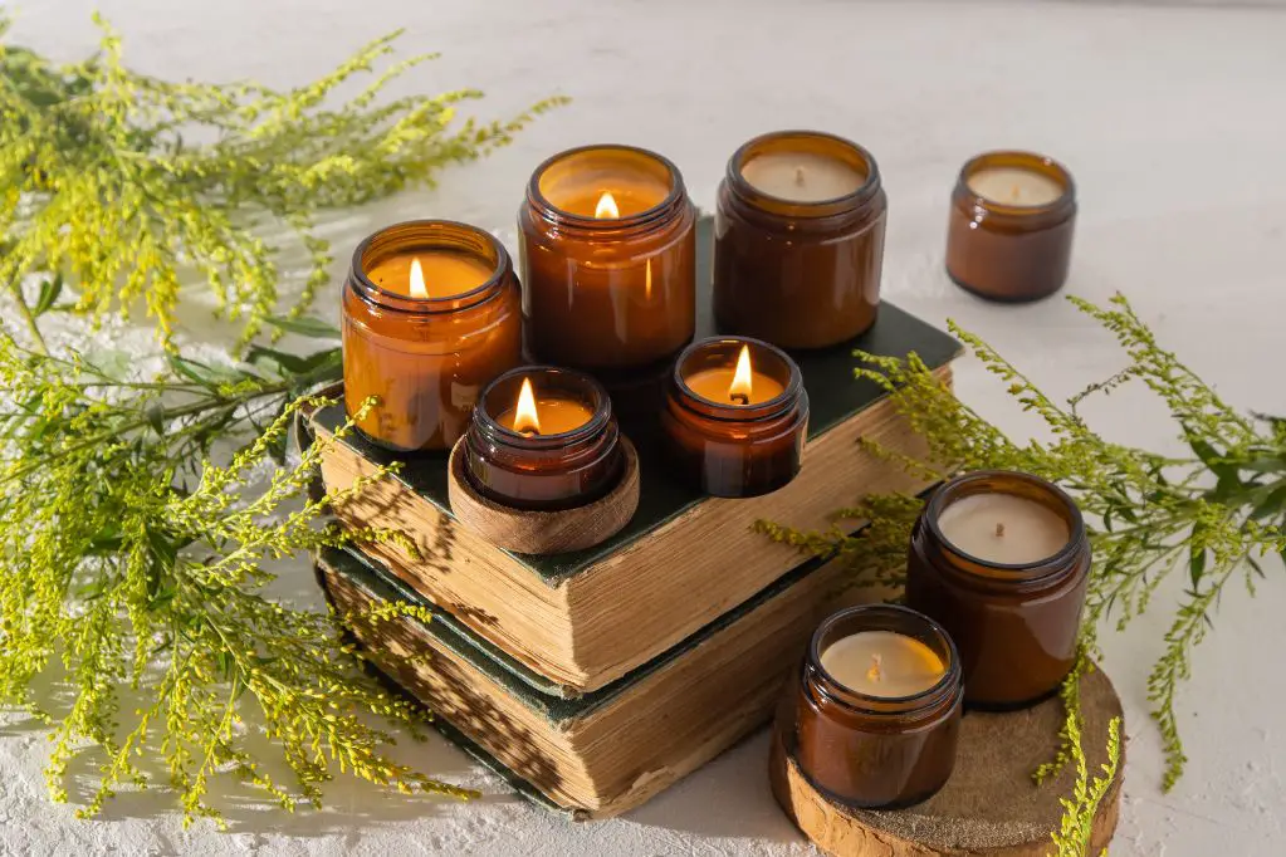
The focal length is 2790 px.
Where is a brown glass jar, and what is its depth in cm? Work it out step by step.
Location: (609, 262)
Edge pixels: (604, 146), (614, 382)
Apparent size = √((614 − 604)² + (382 − 146)²) = 236 px
Physical size ≈ 8.6 cm
Distance = focal length × physical size ÷ apparent size = 2790 × 8.6 ÷ 236 = 101.7 cm
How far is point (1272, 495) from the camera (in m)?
1.080
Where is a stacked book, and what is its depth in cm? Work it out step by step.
Location: (621, 603)
Edge pixels: (395, 680), (914, 479)
Apparent size = √((914 − 395)² + (680 − 479)²) = 557 px
Physical size ≈ 20.6 cm
Distance = focal length × physical size ÷ apparent size = 2790 × 20.6 ÷ 557 = 103.2 cm
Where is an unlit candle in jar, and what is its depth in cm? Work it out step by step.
Location: (1003, 528)
Edge pixels: (938, 520), (1070, 537)
Apparent size = √((1070 − 938)² + (537 − 520)²) = 133 px
Physical size ≈ 4.9 cm
Distance = focal length × physical size ÷ apparent size = 2790 × 4.9 ÷ 133 = 102.8 cm
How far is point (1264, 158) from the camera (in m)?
1.360
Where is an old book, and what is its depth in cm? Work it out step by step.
Location: (663, 533)
Edge pixels: (415, 589), (919, 441)
Apparent size = √((919 − 415)² + (589 − 441)²) = 525 px
Physical size ≈ 19.0 cm
Distance = focal length × physical size ÷ apparent size = 2790 × 19.0 ÷ 525 = 101.0 cm
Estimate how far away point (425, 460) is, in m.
1.007
